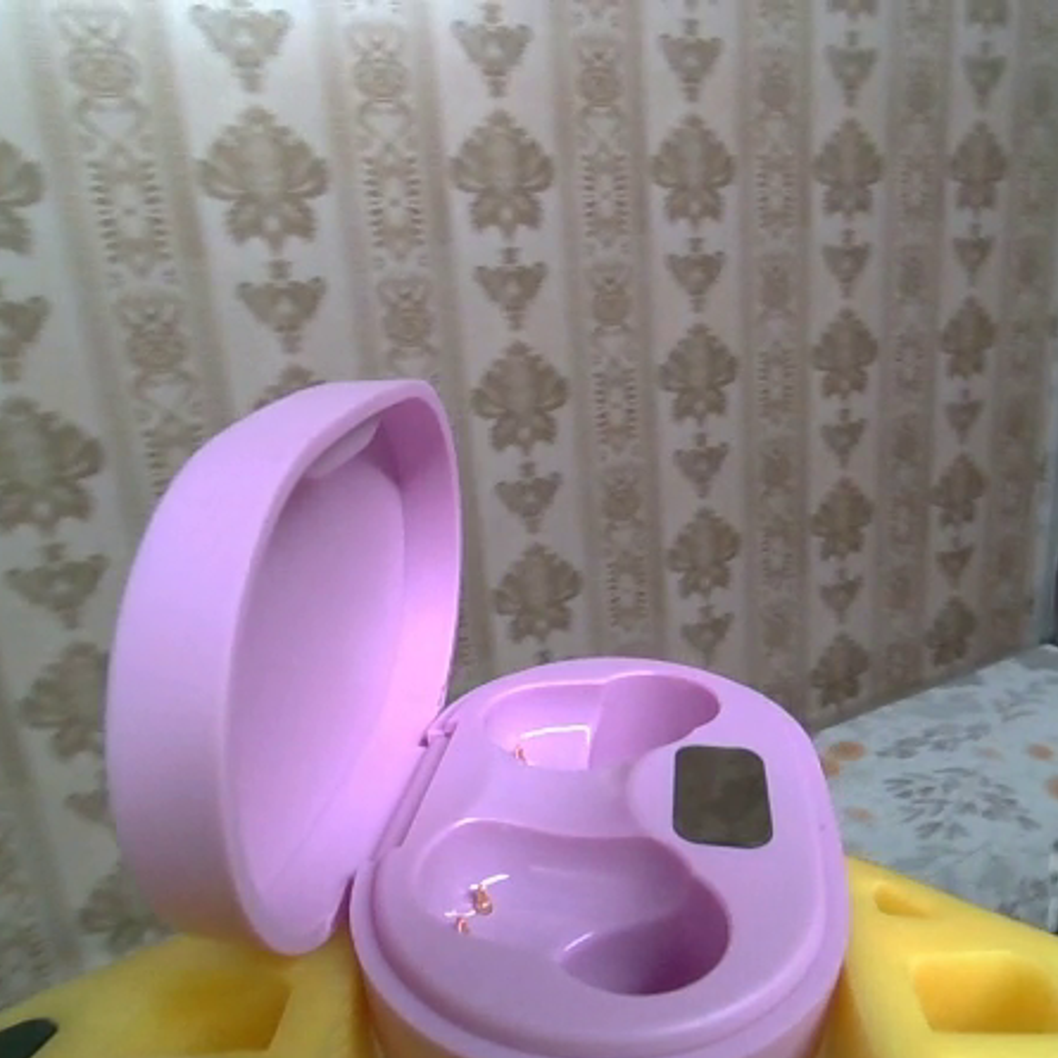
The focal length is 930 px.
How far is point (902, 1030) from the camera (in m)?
0.060
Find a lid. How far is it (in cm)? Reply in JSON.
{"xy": [284, 631], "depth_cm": 8.1}
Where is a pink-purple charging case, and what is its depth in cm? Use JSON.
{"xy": [586, 857], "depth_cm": 7.7}
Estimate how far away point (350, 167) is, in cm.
52.0
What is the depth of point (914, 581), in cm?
83.1
